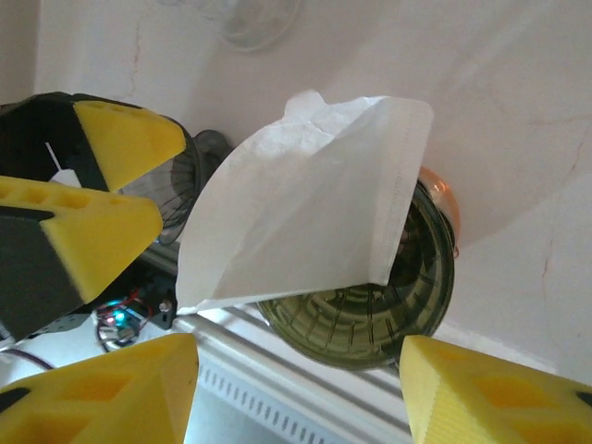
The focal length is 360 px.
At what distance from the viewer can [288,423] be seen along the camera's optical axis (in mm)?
392

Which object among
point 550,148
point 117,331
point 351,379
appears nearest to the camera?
point 550,148

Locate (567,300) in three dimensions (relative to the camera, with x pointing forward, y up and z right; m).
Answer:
(0.270, -0.059, 0.205)

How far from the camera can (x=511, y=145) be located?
0.277 m

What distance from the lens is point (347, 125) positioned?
14.3cm

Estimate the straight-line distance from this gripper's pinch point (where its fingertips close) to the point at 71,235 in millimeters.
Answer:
83

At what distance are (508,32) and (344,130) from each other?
0.714 feet

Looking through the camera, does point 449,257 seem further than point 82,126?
No

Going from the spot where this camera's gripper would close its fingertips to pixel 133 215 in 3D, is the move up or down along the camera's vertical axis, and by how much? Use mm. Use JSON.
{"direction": "up", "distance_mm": 36}

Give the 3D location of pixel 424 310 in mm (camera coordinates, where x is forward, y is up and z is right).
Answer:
(167, -41, 60)

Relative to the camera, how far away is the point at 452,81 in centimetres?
29.0

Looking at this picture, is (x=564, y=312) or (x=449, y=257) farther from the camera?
(x=564, y=312)

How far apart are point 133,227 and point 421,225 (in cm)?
12.2

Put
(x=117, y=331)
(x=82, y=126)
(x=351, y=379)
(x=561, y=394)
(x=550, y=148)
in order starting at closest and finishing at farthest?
1. (x=561, y=394)
2. (x=82, y=126)
3. (x=550, y=148)
4. (x=351, y=379)
5. (x=117, y=331)

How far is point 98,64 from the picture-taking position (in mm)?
467

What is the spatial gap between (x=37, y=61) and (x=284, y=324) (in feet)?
1.870

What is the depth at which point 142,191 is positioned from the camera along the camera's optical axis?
0.412 metres

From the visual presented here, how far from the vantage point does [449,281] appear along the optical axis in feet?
0.508

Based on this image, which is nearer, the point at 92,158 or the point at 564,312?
the point at 92,158

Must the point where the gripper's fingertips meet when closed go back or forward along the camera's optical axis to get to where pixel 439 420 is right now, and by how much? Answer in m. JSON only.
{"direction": "back", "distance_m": 0.023}

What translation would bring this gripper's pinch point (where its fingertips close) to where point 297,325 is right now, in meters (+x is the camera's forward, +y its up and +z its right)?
(0.103, -0.022, 0.000)

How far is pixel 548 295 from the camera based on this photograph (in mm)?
276

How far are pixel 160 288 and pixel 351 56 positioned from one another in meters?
0.335

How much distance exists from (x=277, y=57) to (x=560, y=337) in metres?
0.341

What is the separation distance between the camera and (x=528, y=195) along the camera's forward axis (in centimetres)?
27.5

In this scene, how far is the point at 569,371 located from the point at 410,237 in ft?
0.686

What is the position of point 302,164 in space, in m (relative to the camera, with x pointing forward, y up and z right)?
(0.148, 0.023, 0.004)
